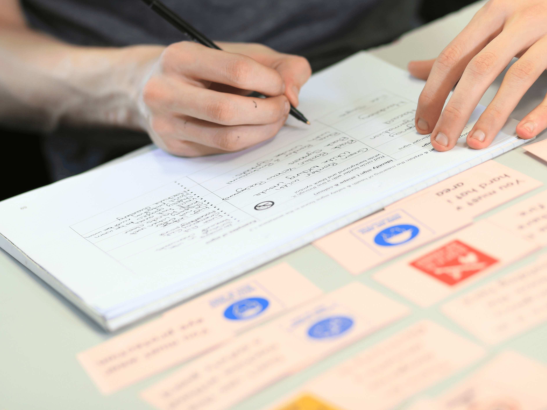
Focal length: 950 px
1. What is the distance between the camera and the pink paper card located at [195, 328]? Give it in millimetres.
Around 456 millimetres.
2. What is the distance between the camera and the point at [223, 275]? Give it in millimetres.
Around 479 millimetres.
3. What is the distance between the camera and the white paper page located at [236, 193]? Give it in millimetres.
Around 536 millimetres.
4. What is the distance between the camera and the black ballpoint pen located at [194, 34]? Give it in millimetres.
Around 606 millimetres.
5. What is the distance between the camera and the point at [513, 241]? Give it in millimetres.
Around 465 millimetres.
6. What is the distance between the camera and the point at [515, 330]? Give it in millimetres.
Around 422 millimetres.
